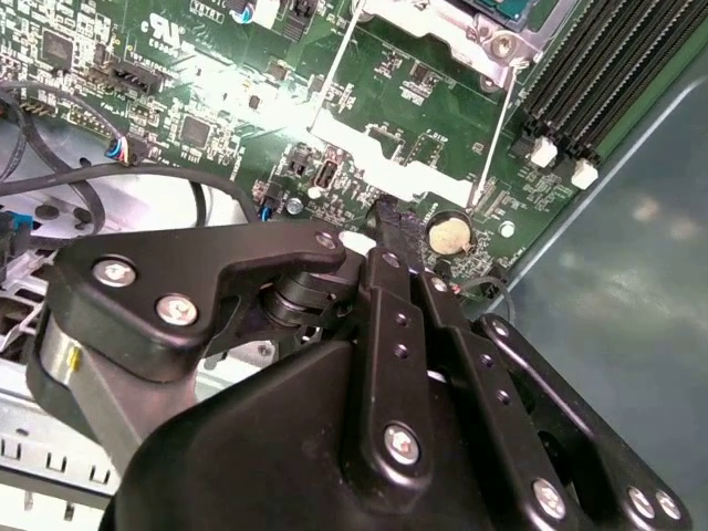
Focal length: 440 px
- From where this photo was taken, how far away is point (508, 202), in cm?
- around 20.1 cm
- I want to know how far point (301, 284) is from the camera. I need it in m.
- around 0.107 m
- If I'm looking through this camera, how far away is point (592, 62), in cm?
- around 16.3 cm
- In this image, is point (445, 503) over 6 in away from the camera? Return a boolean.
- false
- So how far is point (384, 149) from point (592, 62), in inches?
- around 3.3 in
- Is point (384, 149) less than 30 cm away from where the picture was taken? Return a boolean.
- true
